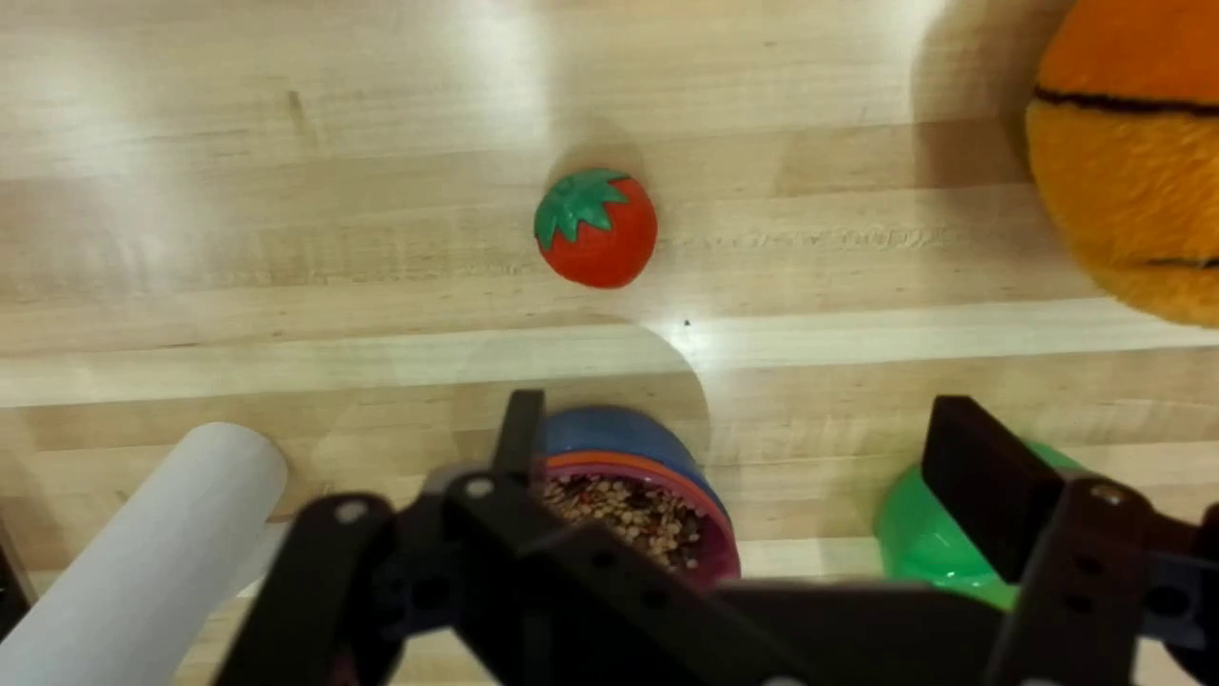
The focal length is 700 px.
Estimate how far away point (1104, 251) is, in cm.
22.0
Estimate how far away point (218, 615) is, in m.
0.39
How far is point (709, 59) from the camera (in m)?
0.25
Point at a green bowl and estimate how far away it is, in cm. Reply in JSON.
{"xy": [915, 524], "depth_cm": 31.6}
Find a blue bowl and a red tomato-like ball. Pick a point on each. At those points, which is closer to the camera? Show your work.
Blue bowl: at (610, 430), depth ≈ 29.6 cm
Red tomato-like ball: at (610, 236), depth ≈ 23.7 cm
Comparison: 23.7 < 29.6
Closer: red tomato-like ball
